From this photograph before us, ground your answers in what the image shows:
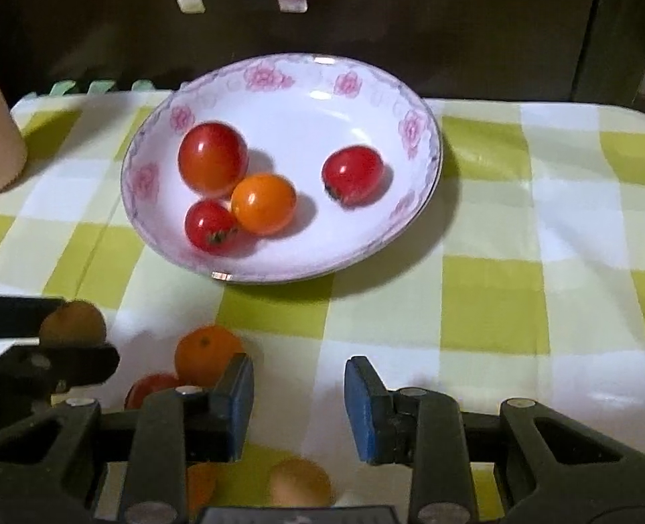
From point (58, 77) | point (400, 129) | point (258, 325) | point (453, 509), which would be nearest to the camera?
point (453, 509)

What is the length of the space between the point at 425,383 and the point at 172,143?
0.214 meters

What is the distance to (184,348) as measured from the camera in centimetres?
22.1

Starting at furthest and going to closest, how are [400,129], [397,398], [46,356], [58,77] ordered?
[58,77] > [400,129] > [46,356] > [397,398]

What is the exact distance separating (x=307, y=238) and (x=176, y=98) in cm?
13.7

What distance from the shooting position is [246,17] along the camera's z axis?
1.056ft

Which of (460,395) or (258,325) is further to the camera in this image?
(258,325)

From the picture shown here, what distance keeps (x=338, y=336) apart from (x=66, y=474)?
0.618ft

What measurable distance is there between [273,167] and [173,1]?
0.508ft

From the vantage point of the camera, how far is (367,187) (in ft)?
0.887

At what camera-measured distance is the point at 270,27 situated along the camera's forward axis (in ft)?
1.070

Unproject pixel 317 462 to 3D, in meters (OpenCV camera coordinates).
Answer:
(-0.002, 0.089, 0.209)

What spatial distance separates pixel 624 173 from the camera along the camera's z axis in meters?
0.278

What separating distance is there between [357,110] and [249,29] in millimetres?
102

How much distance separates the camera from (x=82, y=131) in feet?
1.165

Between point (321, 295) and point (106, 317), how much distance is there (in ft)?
0.394

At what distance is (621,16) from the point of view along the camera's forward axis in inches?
9.85

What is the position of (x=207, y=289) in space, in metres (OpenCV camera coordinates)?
(-0.062, 0.015, 0.267)

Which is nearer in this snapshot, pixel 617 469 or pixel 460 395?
pixel 617 469

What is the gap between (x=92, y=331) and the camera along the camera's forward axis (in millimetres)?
188

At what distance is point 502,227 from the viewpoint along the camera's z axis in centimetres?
27.6

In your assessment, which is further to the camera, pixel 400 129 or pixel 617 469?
pixel 400 129

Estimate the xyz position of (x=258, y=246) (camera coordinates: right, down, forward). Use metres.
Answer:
(-0.035, -0.008, 0.271)
